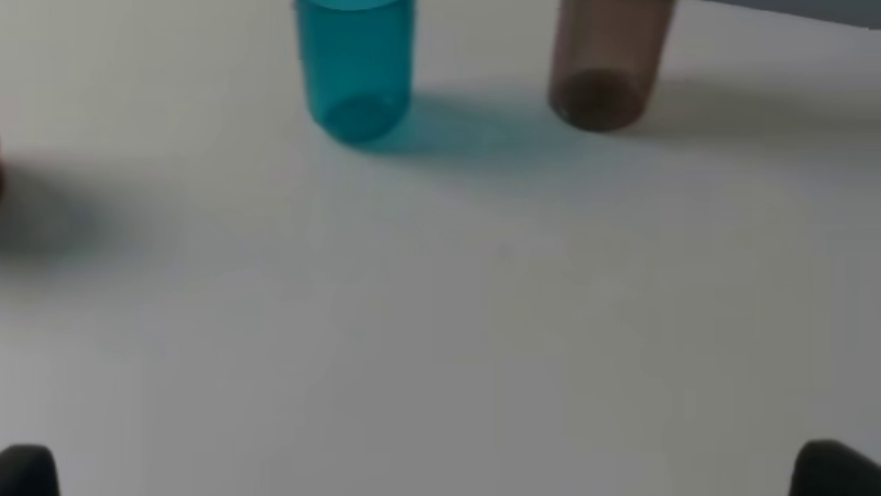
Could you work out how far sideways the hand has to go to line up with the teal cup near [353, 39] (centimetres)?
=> left by 1.0 cm
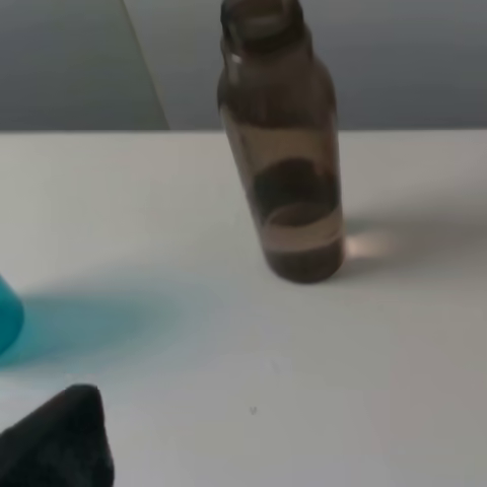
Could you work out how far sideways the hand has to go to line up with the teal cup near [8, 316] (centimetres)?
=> left by 21.3 cm
